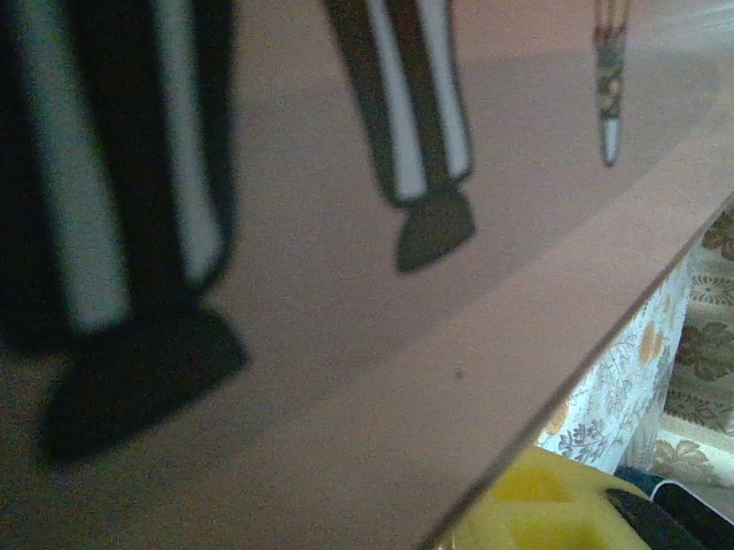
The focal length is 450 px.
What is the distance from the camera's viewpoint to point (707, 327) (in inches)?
20.30

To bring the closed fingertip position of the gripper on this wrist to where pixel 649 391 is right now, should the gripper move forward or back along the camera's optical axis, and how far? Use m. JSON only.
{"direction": "forward", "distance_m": 0.335}

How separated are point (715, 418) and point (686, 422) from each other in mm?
28

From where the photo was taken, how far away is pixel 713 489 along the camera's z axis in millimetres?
492

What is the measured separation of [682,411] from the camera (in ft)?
1.707

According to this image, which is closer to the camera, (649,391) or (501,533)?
(501,533)

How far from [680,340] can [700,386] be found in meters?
0.055

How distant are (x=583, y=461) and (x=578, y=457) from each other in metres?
0.014

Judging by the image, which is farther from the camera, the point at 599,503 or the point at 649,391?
the point at 649,391

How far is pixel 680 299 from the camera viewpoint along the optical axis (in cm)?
45.3

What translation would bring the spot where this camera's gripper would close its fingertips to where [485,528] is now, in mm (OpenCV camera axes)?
(13, -1, -36)

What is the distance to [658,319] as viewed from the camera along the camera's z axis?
0.405m

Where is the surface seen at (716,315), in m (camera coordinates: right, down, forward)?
(0.399, 0.046, 0.511)

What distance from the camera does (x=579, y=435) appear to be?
1.003ft

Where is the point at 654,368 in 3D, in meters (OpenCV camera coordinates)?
(0.272, 0.089, 0.424)

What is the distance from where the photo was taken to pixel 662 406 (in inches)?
18.95

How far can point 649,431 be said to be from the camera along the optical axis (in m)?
0.458

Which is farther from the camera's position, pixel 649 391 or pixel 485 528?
pixel 649 391

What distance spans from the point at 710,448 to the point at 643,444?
0.383 ft

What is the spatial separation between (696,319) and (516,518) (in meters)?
0.592

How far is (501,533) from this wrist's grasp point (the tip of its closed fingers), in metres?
0.039

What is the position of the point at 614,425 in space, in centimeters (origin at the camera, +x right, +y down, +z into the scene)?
(19.9, 12.3, 36.2)

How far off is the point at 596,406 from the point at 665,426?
29.5cm

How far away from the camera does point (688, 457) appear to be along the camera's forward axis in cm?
51.0
